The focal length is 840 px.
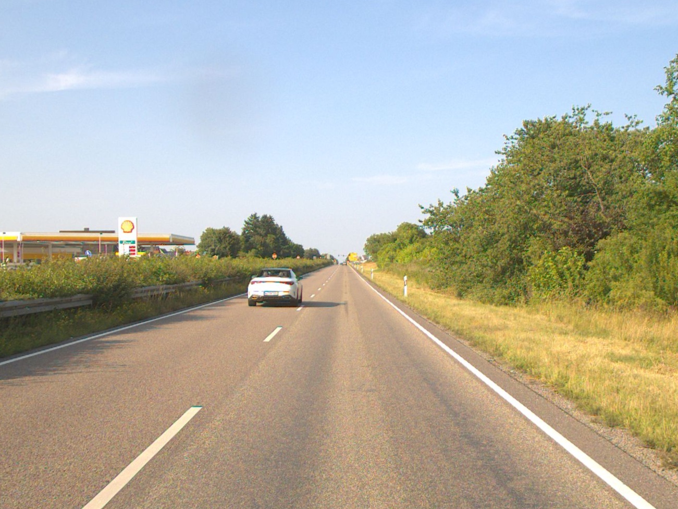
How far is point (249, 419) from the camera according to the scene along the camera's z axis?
27.8ft

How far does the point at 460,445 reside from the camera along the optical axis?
23.9 feet

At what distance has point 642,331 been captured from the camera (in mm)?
19855

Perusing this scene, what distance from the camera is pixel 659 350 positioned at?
1794 centimetres

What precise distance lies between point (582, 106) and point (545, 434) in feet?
159

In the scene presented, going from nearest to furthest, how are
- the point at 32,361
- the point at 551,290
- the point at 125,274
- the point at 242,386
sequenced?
the point at 242,386 < the point at 32,361 < the point at 125,274 < the point at 551,290

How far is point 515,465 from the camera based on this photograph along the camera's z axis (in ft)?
21.1

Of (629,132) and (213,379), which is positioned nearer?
(213,379)

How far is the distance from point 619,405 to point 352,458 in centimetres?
392

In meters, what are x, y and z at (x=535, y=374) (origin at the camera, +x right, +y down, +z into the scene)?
(2.89, 1.67, 12.25)

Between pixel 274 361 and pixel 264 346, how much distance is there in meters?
2.58

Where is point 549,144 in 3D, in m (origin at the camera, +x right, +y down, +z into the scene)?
(13.11, -6.55, 52.10)

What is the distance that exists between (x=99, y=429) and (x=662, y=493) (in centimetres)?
498

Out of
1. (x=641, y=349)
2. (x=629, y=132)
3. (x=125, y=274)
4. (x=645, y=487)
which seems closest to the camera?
(x=645, y=487)

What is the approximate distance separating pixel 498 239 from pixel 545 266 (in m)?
12.3

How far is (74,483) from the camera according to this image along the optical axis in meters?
5.98

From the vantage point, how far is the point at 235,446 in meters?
7.24

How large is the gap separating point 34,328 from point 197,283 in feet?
64.9

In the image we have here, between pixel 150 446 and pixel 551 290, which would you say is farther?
pixel 551 290

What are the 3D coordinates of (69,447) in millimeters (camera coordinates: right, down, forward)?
(-2287, 1560, 7186)

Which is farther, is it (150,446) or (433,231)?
(433,231)

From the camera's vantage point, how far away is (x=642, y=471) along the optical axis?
20.5ft

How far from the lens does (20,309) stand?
1673 cm
